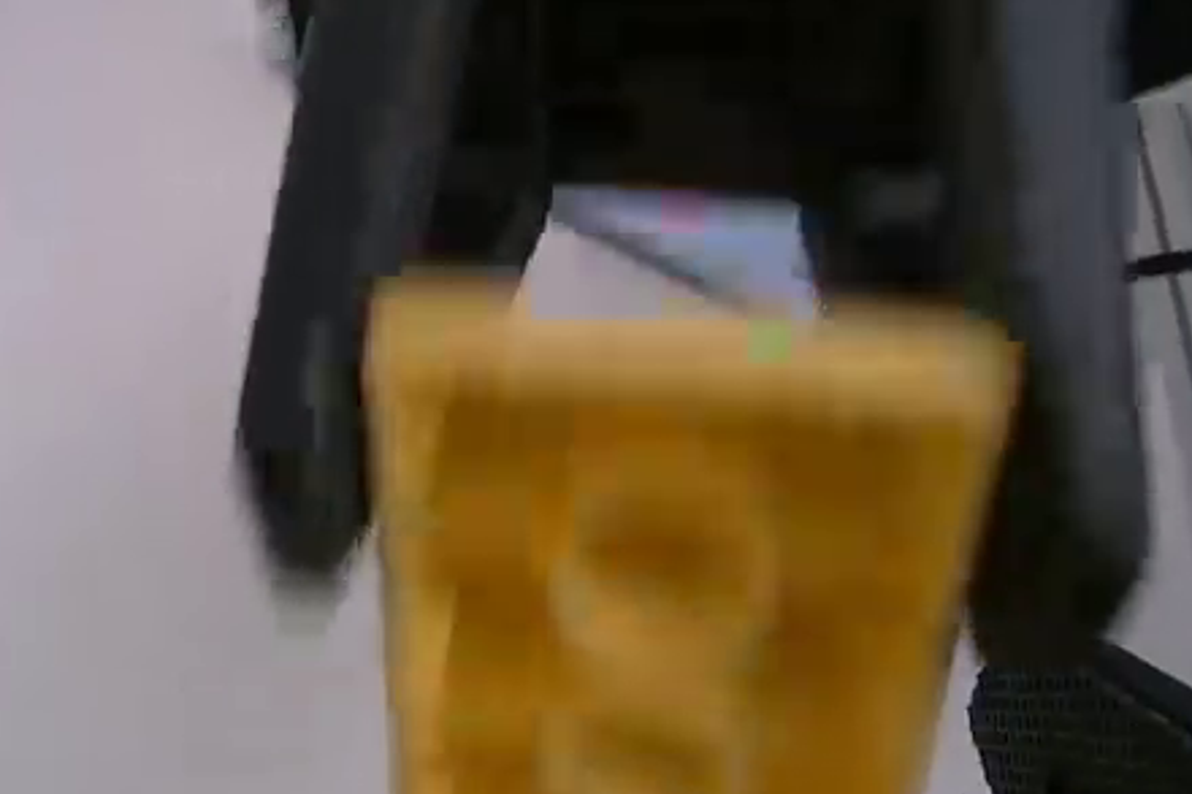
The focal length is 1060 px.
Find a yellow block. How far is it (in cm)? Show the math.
Location: (678, 630)
Opposite edges: (386, 600), (960, 600)
Size in the image = 960 - 386 = 574 px
Physical size: about 3.1 cm
Distance = focal length * physical size / size in the image = 1060 * 3.1 / 574 = 5.7 cm
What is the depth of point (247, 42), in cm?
52.3
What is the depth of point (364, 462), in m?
0.058
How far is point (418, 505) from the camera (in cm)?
5.7
